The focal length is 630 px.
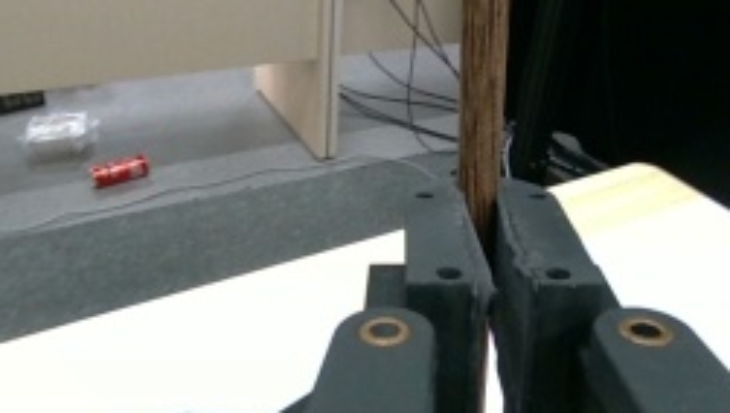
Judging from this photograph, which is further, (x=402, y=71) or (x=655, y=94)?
(x=402, y=71)

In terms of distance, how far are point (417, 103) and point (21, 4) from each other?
1.321 metres

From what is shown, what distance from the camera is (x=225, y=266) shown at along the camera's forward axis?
1511 millimetres

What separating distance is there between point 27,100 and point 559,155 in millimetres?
1685

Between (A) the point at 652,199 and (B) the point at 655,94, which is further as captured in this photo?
(B) the point at 655,94

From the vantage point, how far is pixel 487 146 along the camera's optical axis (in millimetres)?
104

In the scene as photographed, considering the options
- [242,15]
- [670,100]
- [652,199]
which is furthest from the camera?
[242,15]

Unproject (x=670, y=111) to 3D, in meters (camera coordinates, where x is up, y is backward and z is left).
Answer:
(0.215, -1.367, -0.695)

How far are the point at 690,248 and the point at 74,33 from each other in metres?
1.370

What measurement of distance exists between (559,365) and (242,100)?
89.53 inches

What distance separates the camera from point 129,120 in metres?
2.088

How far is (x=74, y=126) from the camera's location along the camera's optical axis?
192.0 centimetres

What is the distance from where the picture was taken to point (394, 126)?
2170 millimetres

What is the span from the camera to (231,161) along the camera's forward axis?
1.915m

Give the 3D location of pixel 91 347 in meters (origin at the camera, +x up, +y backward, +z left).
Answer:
(-0.093, -0.439, 0.180)

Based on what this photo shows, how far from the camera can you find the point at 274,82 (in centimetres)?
214.2

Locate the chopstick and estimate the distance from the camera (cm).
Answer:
(484, 27), 9.7 cm

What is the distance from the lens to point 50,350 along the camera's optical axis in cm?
43.7
